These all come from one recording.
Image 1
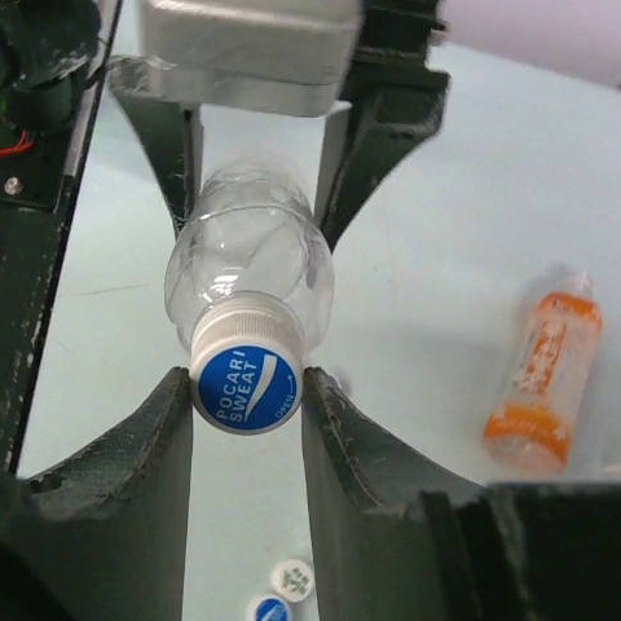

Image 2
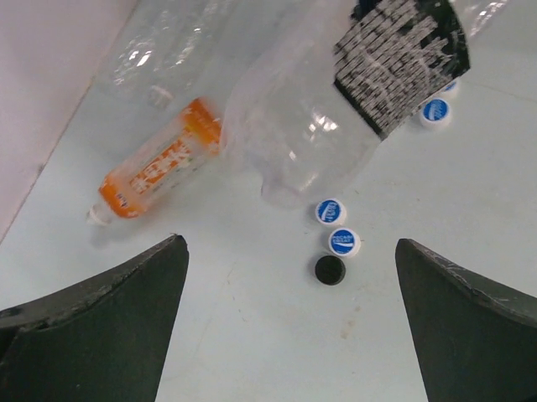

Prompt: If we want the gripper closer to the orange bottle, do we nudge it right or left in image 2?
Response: left

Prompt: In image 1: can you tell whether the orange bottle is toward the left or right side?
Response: right

